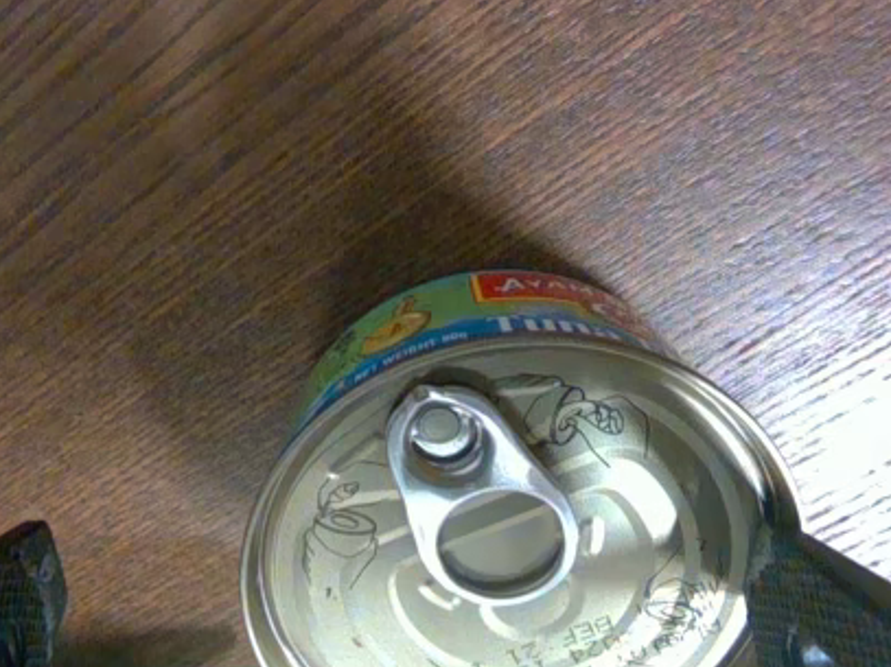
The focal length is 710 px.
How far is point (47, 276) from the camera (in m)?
0.122
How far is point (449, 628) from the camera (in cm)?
10.0
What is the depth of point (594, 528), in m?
0.094
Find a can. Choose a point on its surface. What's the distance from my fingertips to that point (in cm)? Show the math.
Where the fingertips would meet: pixel (405, 560), depth: about 9.5 cm
Can: pixel (528, 486), depth: about 9.0 cm
Ahead = object depth - fingertip depth = 9.0 - 9.5 = -0.5 cm
Right of the fingertips: about 1.6 cm
Down from the fingertips: about -1.1 cm
Distance = sqrt(ahead^2 + right^2 + down^2) = sqrt((-0.5)^2 + 1.6^2 + (-1.1)^2) = 2.0 cm
